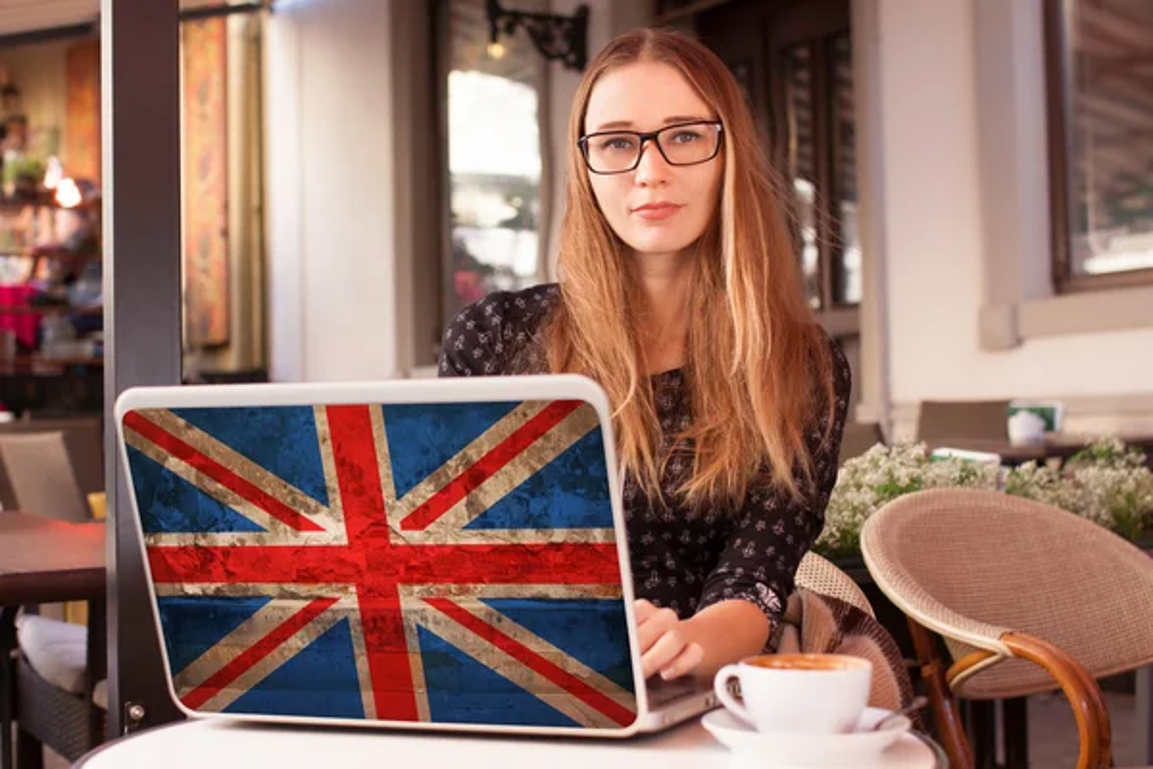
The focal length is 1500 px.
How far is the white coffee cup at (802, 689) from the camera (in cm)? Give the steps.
Endpoints: (714, 691), (870, 691)
Actual size ~ 8.9 cm
Apparent size = 870 - 714 = 156 px
Depth = focal length * actual size / apparent size = 1500 * 8.9 / 156 = 85.6 cm
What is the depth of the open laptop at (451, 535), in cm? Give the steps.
Endpoints: (120, 396), (714, 701)
Actual size ~ 39.3 cm
Apparent size = sqrt((714 - 120)**2 + (701 - 396)**2) = 668 px
Depth = focal length * actual size / apparent size = 1500 * 39.3 / 668 = 88.2 cm
